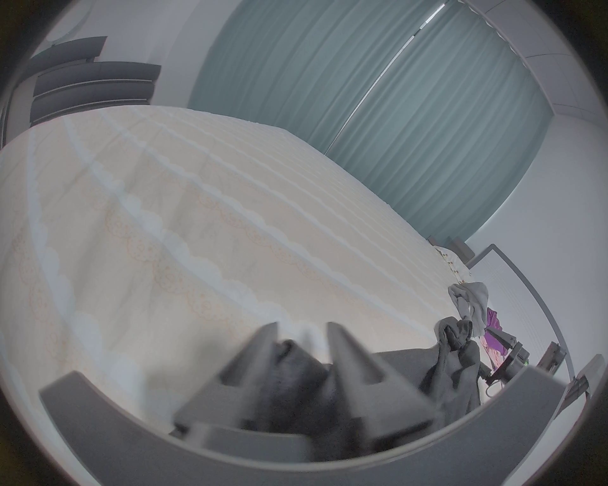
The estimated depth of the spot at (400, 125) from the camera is 1003 millimetres.
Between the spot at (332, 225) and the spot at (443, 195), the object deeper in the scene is the spot at (443, 195).
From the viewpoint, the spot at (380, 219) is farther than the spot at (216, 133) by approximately 220 millimetres.
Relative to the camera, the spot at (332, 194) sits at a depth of 370 millimetres.
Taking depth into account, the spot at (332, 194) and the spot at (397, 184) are 1225 millimetres apart.
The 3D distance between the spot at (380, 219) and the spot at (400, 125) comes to 1126 millimetres.
